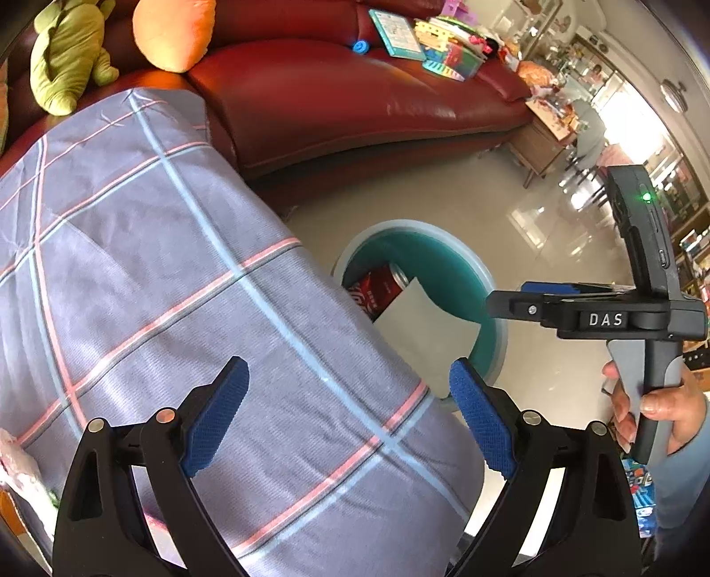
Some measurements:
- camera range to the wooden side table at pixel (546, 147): 116 centimeters.
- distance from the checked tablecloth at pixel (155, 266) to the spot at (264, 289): 8 centimeters.
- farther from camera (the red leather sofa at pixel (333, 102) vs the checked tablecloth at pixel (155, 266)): The red leather sofa.
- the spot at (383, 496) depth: 14 centimeters.
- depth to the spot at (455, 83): 80 centimeters.
